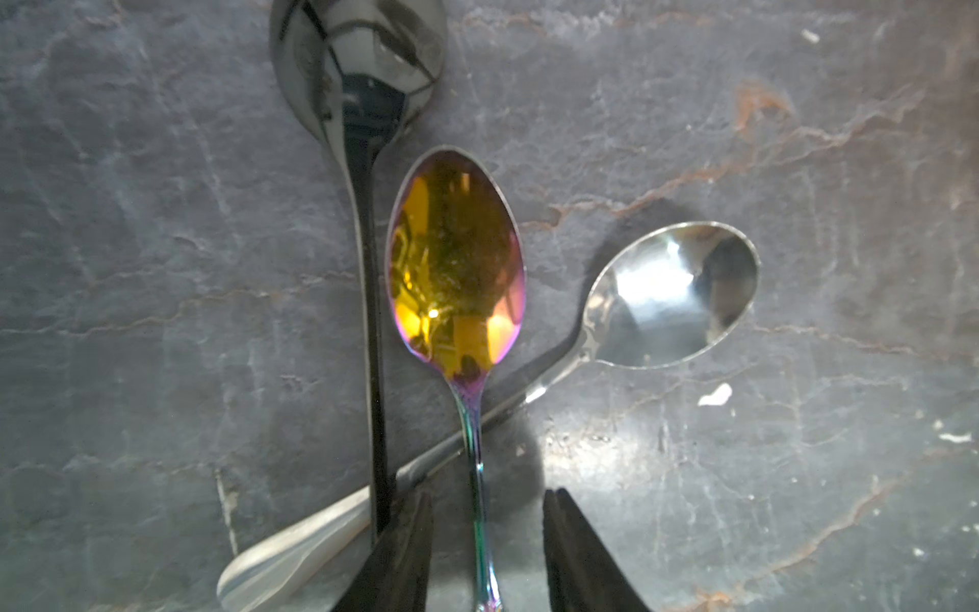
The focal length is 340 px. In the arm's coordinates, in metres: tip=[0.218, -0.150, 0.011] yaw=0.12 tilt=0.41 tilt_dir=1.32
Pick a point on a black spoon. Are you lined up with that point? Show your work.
Black spoon: at (360, 52)
Going straight down, the gripper lands at: (483, 491)
Error right in the image ≈ -0.029 m
Error up in the image ≈ 0.104 m
Image right, in the arm's axes = (cos(yaw), sin(yaw)) = (cos(0.12), sin(0.12)) = (0.993, 0.120)
Image up, in the arm's axes = (-sin(yaw), cos(yaw)) = (-0.120, 0.993)
Move = error right × image right + error up × image up = -0.029 × (0.993, 0.120) + 0.104 × (-0.120, 0.993) = (-0.041, 0.100) m
Goal = tip + move = (0.218, -0.150) + (-0.041, 0.100) = (0.177, -0.050) m
Length of the move = √((-0.041)² + 0.100²) = 0.108 m
Lined up (within 0.02 m)? 0.108 ≥ 0.02, so no
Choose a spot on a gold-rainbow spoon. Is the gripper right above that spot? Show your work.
Gold-rainbow spoon: at (455, 265)
Going straight down, the gripper lands at: (483, 491)
Error right in the image ≈ -0.009 m
Error up in the image ≈ 0.061 m
Image right, in the arm's axes = (cos(yaw), sin(yaw)) = (cos(0.12), sin(0.12)) = (0.993, 0.120)
Image up, in the arm's axes = (-sin(yaw), cos(yaw)) = (-0.120, 0.993)
Move = error right × image right + error up × image up = -0.009 × (0.993, 0.120) + 0.061 × (-0.120, 0.993) = (-0.016, 0.059) m
Goal = tip + move = (0.218, -0.150) + (-0.016, 0.059) = (0.202, -0.091) m
Length of the move = √((-0.016)² + 0.059²) = 0.061 m
Lined up (within 0.02 m)? 0.061 ≥ 0.02, so no
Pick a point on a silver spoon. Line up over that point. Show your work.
Silver spoon: at (673, 296)
Going straight down, the gripper lands at: (483, 491)
Error right in the image ≈ 0.056 m
Error up in the image ≈ 0.054 m
Image right, in the arm's axes = (cos(yaw), sin(yaw)) = (cos(0.12), sin(0.12)) = (0.993, 0.120)
Image up, in the arm's axes = (-sin(yaw), cos(yaw)) = (-0.120, 0.993)
Move = error right × image right + error up × image up = 0.056 × (0.993, 0.120) + 0.054 × (-0.120, 0.993) = (0.049, 0.060) m
Goal = tip + move = (0.218, -0.150) + (0.049, 0.060) = (0.267, -0.090) m
Length of the move = √(0.049² + 0.060²) = 0.077 m
Lined up already (within 0.02 m)? 0.077 ≥ 0.02, so no
